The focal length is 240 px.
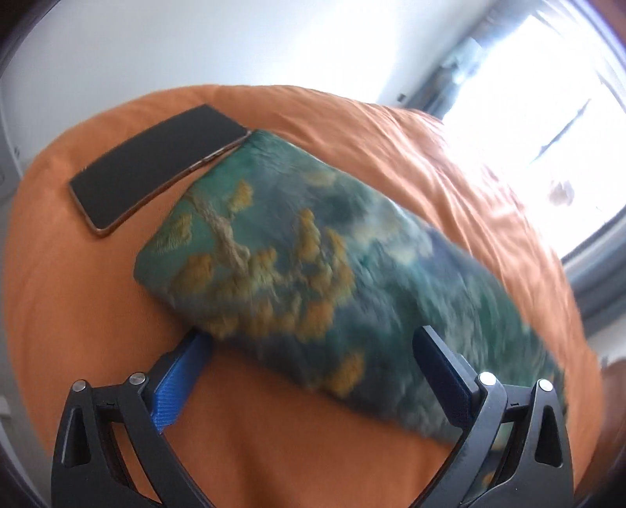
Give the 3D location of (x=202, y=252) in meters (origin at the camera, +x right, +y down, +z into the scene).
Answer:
(-0.046, -0.004, 0.098)

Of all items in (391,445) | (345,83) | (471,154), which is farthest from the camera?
(345,83)

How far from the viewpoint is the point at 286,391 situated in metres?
0.110

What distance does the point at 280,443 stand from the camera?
9.5 cm

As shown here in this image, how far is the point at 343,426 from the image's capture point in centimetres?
11.0

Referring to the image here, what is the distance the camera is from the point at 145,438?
0.118 feet

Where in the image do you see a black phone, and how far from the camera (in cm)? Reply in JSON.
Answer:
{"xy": [156, 164], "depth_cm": 14.5}

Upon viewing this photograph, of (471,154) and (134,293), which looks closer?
(134,293)

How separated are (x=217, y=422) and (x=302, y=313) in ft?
0.224

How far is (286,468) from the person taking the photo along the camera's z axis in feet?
0.289

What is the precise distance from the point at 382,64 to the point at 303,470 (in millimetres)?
1968

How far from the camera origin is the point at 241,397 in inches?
3.98

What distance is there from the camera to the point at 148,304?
0.104 meters

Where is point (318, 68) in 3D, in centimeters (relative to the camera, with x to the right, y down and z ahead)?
(5.5, -109.6, 106.5)

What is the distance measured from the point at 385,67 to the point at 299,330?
1946 millimetres

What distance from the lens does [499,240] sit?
0.396 meters

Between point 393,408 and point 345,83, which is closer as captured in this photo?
point 393,408

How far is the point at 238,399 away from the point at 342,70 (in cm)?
165.5
